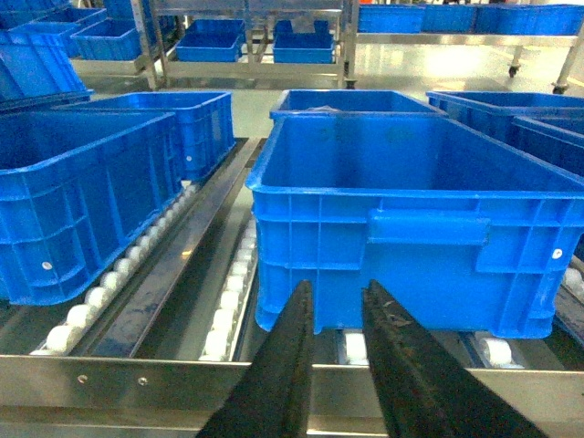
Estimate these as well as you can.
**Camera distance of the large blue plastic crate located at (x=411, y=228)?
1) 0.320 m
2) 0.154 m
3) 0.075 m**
1) 0.320 m

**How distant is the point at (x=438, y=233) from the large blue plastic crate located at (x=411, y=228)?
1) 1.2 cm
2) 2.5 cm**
2) 2.5 cm

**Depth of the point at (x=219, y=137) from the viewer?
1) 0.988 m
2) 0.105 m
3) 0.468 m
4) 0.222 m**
1) 0.988 m

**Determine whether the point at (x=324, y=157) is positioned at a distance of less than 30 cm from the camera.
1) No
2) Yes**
1) No

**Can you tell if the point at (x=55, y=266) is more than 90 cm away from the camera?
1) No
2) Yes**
1) No

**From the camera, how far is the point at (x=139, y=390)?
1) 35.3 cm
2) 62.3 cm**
1) 35.3 cm

